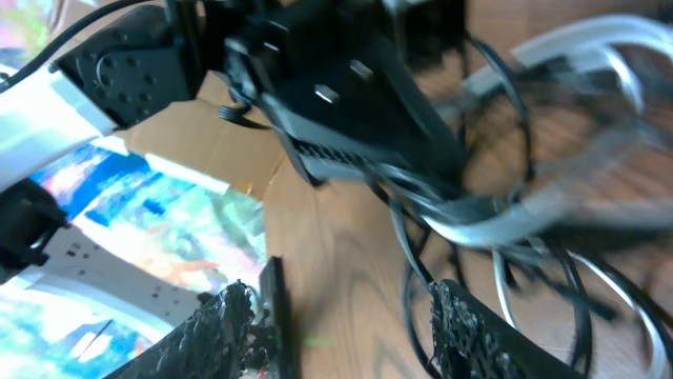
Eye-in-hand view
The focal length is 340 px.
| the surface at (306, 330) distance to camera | 0.507 meters. |
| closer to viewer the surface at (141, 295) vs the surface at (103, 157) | The surface at (141, 295). |
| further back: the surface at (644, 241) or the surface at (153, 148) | The surface at (153, 148). |
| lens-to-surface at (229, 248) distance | 1.117 meters. |
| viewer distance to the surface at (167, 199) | 0.996 meters. |
